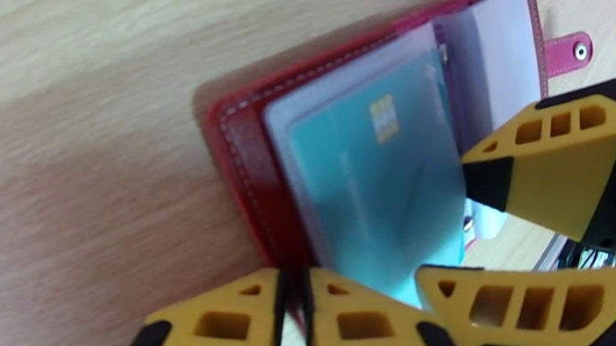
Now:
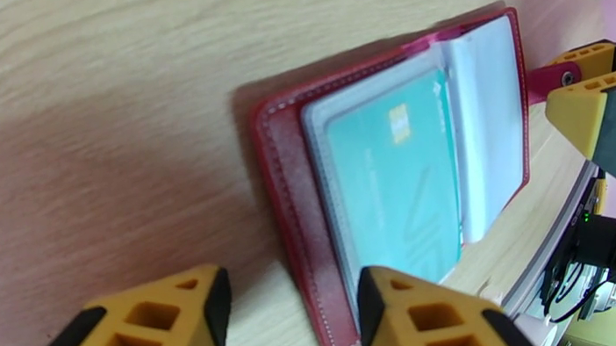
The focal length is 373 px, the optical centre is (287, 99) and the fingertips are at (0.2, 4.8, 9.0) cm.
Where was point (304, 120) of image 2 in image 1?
[266, 123]
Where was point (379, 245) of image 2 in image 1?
[364, 257]
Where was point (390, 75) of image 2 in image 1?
[375, 60]
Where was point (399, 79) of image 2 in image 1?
[389, 62]
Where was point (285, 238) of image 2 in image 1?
[259, 247]
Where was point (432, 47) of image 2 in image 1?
[431, 22]
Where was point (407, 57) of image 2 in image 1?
[399, 35]
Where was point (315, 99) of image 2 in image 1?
[279, 96]
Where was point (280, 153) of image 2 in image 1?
[244, 158]
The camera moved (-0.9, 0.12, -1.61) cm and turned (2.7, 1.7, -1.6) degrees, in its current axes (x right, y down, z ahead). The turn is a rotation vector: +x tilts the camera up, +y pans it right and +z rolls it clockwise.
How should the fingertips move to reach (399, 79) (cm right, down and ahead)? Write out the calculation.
Match in image 1: (389, 62)
Lens distortion: small, but there's too little parallax to triangulate reliably
Depth ≈ 11.0 cm
Right of the camera = (x - centre x) * depth / focal length = (399 - 287) * 11.0 / 373 = 3.3 cm
Down from the camera = (y - centre y) * depth / focal length = (79 - 99) * 11.0 / 373 = -0.6 cm
From the fingertips = (right, down, depth) - fingertips = (3.3, -0.6, 11.0) - (0.2, 4.8, 9.0) = (3.1, -5.4, 2.0) cm
Between the fingers? no
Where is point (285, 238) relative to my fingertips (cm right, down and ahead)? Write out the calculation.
Match in image 1: (259, 247)
Lens distortion: small
With the camera's turn undone = (259, 247) rotated by (-2.7, -1.7, 1.6) degrees = (243, 267)
Shift in x = 243 - 285 = -42 px
Pixels from centre = 243 - 287 = -44 px
Depth = (focal length * move right - pixels from centre * move ahead) / shift = (373 * (-0.9) - (-44) * (-1.61)) / (-42) = (-335.7 - 70.84) / (-42) = -406.54 / (-42) = 9.7 cm
Right of the camera ≈ -0.1 cm
Down from the camera ≈ 3.8 cm
From the fingertips = (right, down, depth) - fingertips = (-0.1, 3.8, 9.7) - (0.2, 4.8, 9.0) = (-0.3, -1.0, 0.7) cm
Between the fingers? maybe
